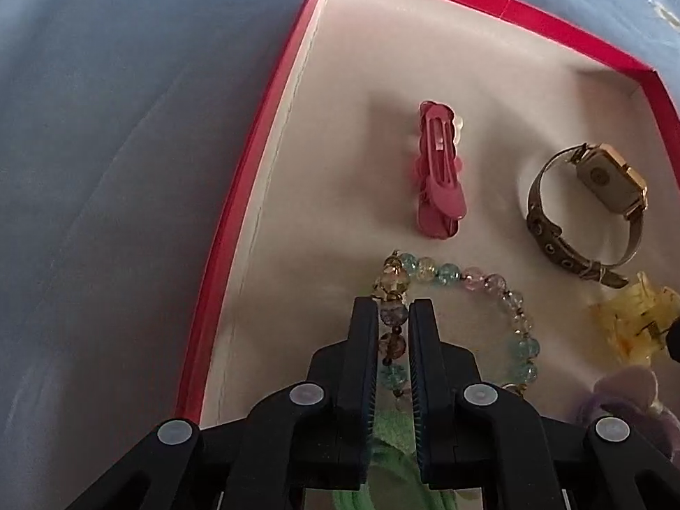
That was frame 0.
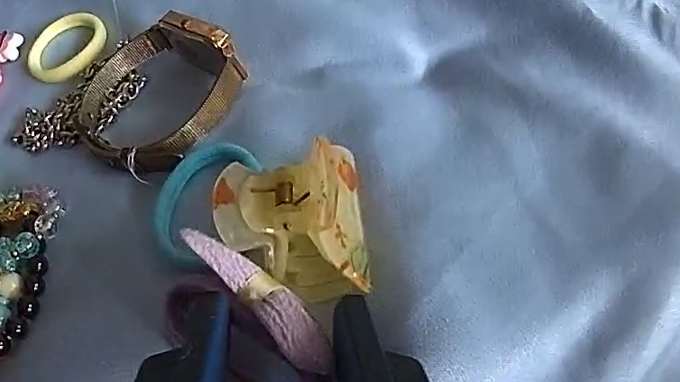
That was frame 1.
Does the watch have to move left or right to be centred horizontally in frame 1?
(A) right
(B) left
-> A
